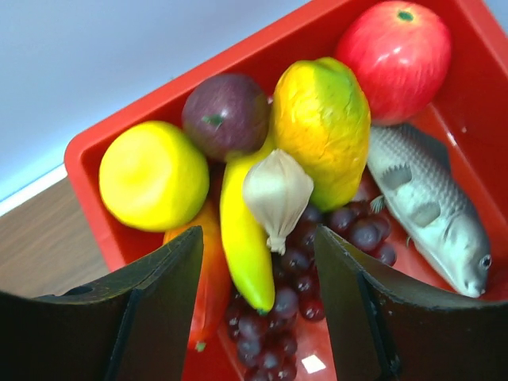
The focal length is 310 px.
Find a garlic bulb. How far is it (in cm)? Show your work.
Location: (278, 194)
Edge pixels: (243, 184), (302, 212)
Apparent size = sqrt((302 - 243)^2 + (212 - 184)^2) = 65 px
Physical size: about 4.0 cm
Distance = focal length * physical size / apparent size = 310 * 4.0 / 65 = 19.1 cm
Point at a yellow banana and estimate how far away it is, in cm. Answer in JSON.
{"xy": [242, 263], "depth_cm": 20.1}
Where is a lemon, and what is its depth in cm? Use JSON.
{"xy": [152, 175], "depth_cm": 19.2}
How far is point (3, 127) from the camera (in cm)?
23.6
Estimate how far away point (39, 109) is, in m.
0.239
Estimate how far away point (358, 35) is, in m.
0.205
